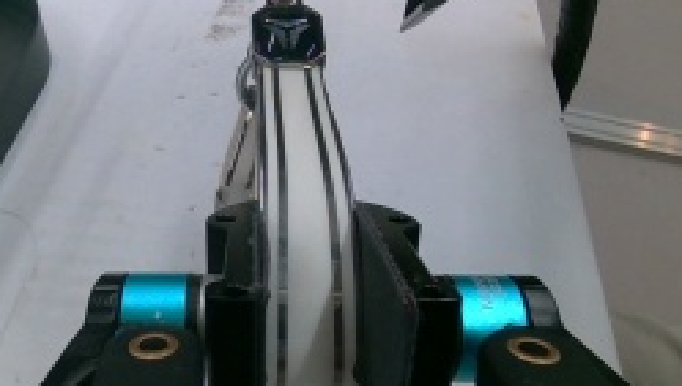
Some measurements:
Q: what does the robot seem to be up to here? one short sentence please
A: it seems to be picking up or moving a white strap with dark stripes over a white surface.
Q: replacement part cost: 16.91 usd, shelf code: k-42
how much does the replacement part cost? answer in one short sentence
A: the replacement part costs 16.91 usd.
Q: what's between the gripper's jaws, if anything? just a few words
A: a white strap with dark stripes
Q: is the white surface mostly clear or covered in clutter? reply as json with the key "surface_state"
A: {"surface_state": "mostly clear"}
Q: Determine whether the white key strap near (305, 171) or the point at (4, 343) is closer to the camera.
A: white key strap near (305, 171)
